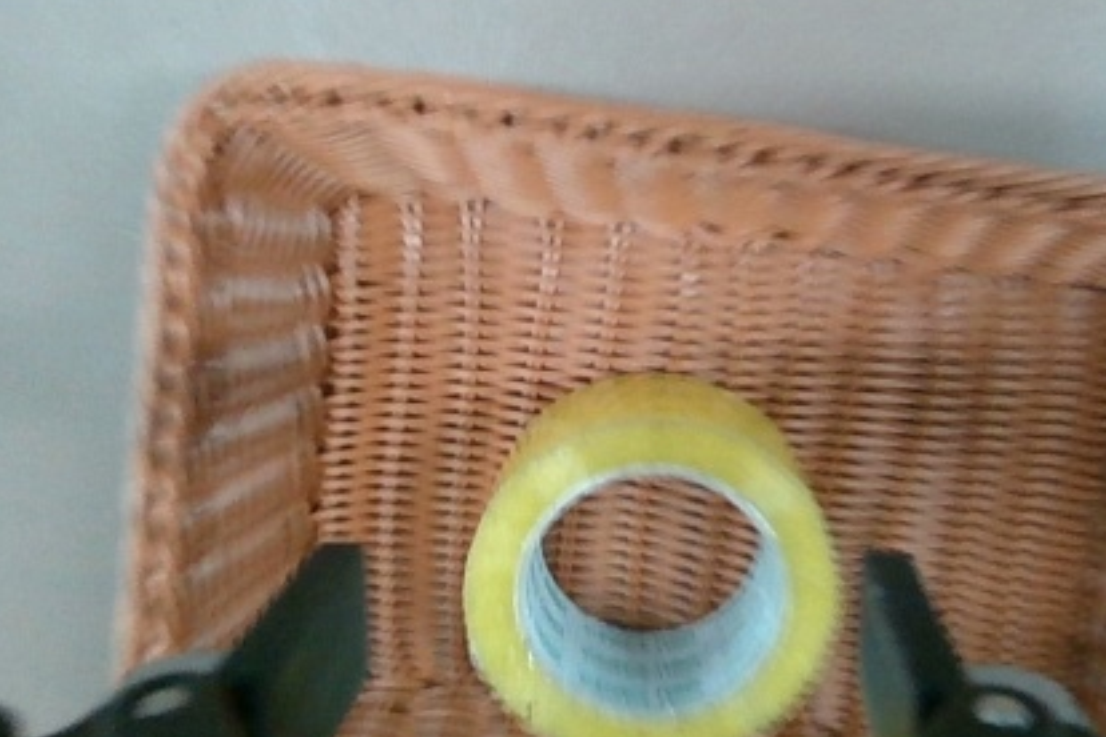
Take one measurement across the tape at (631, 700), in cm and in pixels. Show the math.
Real span ~ 11.1 cm
Edges: (490, 505), (827, 647)
Apparent span = sqrt((827 - 490)**2 + (647 - 505)**2) = 366 px
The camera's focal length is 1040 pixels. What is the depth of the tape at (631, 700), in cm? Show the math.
Depth = focal length * real span / apparent span = 1040 * 11.1 / 366 = 31.5 cm
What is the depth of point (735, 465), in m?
0.311
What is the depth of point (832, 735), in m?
0.376
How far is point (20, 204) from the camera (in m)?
0.345
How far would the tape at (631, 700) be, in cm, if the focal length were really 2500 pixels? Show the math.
Depth = focal length * real span / apparent span = 2500 * 11.1 / 366 = 75.8 cm
